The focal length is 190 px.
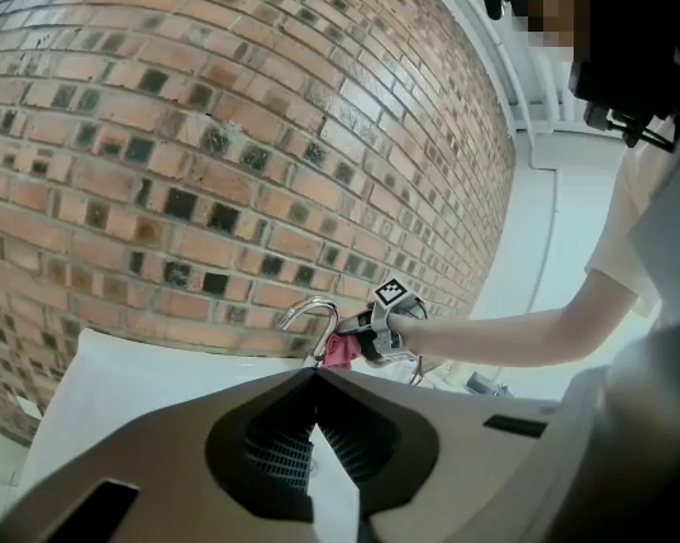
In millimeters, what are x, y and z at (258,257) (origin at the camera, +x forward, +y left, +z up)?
(350, 158, 28)

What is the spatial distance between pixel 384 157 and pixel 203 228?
43.9 centimetres

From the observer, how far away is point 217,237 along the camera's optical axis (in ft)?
0.962

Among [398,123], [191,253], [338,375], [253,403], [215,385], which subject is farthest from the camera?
[398,123]

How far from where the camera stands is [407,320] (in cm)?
35.2

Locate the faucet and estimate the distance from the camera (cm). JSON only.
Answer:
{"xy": [332, 317], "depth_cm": 40.2}

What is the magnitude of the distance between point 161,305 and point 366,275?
1.601 feet

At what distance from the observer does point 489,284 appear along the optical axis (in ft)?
4.170

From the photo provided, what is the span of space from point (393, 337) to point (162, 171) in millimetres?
493

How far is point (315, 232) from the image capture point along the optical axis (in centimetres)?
40.2

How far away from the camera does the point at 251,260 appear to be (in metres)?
0.343

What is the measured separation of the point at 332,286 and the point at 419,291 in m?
0.423

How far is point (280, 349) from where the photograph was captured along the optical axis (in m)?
0.452

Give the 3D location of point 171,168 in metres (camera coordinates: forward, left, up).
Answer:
(0.214, 0.265, 0.168)

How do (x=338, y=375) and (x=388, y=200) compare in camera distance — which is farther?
(x=388, y=200)

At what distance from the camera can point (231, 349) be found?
375 mm

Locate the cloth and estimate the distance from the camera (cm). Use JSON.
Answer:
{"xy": [341, 348], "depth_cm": 40.8}

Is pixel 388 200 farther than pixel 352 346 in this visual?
Yes

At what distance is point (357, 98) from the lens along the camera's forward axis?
0.346 m
